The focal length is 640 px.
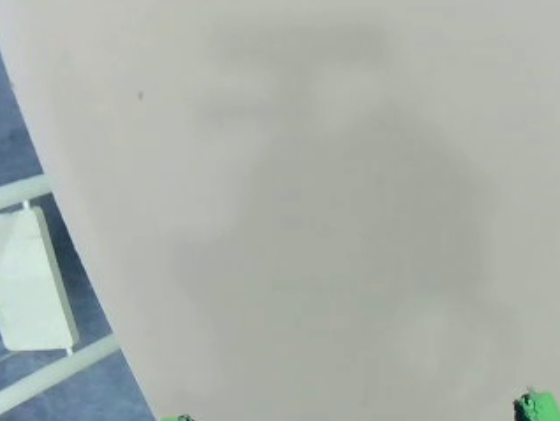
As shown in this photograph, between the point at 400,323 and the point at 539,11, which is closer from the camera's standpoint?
the point at 539,11

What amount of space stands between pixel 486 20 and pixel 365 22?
5.5 centimetres

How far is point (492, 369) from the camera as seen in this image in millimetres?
305

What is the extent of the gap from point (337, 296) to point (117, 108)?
0.15m

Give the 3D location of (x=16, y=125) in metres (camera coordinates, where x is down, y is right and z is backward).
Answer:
(-0.190, -0.576, -1.312)

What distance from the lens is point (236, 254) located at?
0.33 metres

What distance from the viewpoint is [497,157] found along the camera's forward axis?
27.9cm

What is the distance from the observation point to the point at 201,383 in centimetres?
35.3

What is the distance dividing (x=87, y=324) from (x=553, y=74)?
130.1 centimetres

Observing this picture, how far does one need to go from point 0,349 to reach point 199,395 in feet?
4.29

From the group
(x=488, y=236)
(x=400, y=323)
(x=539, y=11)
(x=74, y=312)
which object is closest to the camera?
(x=539, y=11)

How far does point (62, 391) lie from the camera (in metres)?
1.47

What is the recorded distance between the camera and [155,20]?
0.31 m

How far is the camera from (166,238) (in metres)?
0.34

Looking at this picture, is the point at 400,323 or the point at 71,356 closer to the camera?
the point at 400,323

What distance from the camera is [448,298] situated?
0.991ft

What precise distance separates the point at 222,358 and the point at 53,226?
1086mm

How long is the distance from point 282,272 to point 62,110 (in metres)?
0.15

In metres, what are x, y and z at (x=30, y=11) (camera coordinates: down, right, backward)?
(-0.111, -0.139, -0.326)

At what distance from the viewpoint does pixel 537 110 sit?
0.882ft

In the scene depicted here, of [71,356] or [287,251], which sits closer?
[287,251]

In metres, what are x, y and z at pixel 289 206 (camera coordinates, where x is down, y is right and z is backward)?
(-0.002, 0.005, -0.313)

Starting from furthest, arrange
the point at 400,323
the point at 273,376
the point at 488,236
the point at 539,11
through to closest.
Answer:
1. the point at 273,376
2. the point at 400,323
3. the point at 488,236
4. the point at 539,11
